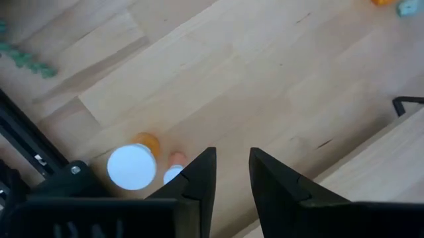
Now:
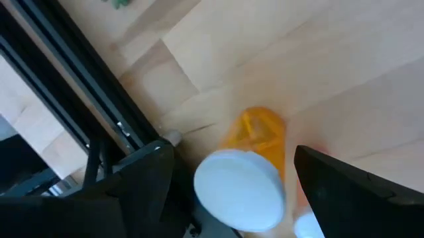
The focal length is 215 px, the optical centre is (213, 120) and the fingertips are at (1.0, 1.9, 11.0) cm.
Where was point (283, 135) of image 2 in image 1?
[158, 146]
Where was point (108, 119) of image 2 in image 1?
[26, 154]
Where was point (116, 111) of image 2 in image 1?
[35, 146]
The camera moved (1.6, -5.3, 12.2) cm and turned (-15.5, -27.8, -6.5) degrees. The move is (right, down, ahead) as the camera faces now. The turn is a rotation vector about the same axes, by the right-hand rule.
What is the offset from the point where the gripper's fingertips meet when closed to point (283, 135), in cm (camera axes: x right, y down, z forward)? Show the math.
Match in image 1: (158, 146)
Lens distortion: small
Corrected for the turn = (158, 146) rotated by (15.5, 27.8, 6.5) degrees = (266, 86)
Parallax in y = 86 - 135 = -49 px
Pixels from centre = 86 - 120 = -34 px
Depth = (focal length · move down - pixels from centre · move ahead) / parallax = (215 · (-5.3) - (-34) · 12.2) / (-49) = (-1139.5 - (-414.8)) / (-49) = -724.7 / (-49) = 14.8 cm
Right of the camera = (x - centre x) · depth / focal length = (283 - 213) · 14.8 / 215 = 4.8 cm
Down from the camera = (y - centre y) · depth / focal length = (135 - 120) · 14.8 / 215 = 1.0 cm
Offset = (right, down, depth) - fingertips = (4.8, 1.0, 14.8) - (1.0, 1.9, 11.0) = (3.8, -0.9, 3.8) cm
Would the fingertips close on that exact spot? no
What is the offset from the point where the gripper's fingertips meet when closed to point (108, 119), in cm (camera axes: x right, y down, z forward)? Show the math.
Match in image 1: (26, 154)
Lens distortion: small
Corrected for the turn = (26, 154) rotated by (15.5, 27.8, 6.5) degrees = (163, 82)
Parallax in x = 163 - 108 = 55 px
Pixels from centre = 163 - 213 = -50 px
Depth = (focal length · move right - pixels from centre · move ahead) / parallax = (215 · 1.6 - (-50) · 12.2) / 55 = (344 - (-610)) / 55 = 954 / 55 = 17.3 cm
Right of the camera = (x - centre x) · depth / focal length = (108 - 213) · 17.3 / 215 = -8.4 cm
Down from the camera = (y - centre y) · depth / focal length = (119 - 120) · 17.3 / 215 = -0.1 cm
Offset = (right, down, depth) - fingertips = (-8.4, -0.1, 17.3) - (1.0, 1.9, 11.0) = (-9.4, -2.0, 6.3) cm
Would the fingertips close on that exact spot? no
